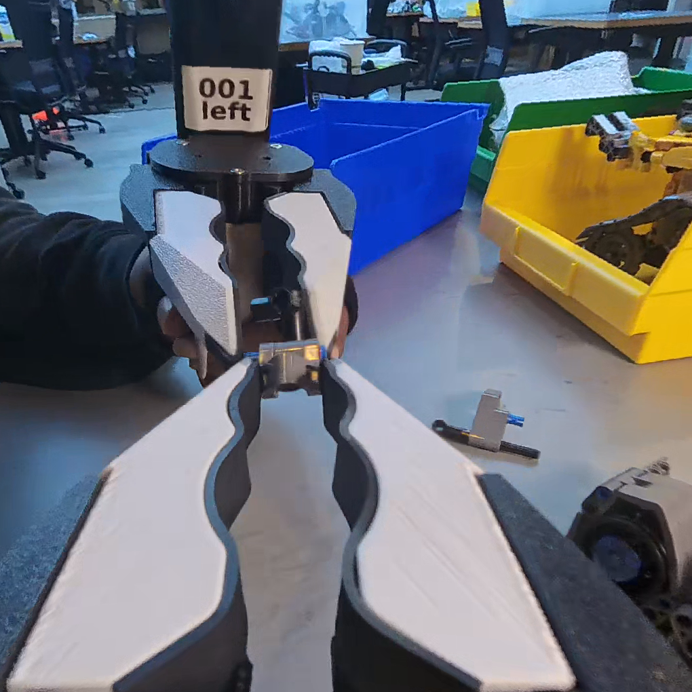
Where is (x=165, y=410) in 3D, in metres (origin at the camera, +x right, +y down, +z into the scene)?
(-0.111, 0.041, 0.321)

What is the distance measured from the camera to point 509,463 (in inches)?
10.94

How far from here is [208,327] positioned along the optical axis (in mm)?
161

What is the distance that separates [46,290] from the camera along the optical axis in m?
0.327

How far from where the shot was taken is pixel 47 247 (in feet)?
1.066

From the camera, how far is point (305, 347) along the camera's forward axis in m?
0.140

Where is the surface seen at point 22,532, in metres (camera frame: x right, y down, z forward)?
(-0.152, 0.088, 0.234)

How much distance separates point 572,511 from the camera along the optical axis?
0.248 m

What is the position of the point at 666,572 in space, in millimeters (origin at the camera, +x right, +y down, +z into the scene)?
(105, 77, 182)

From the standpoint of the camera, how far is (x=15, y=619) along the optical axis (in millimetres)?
62

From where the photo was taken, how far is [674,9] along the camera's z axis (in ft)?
18.262

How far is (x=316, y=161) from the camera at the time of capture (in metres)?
0.712
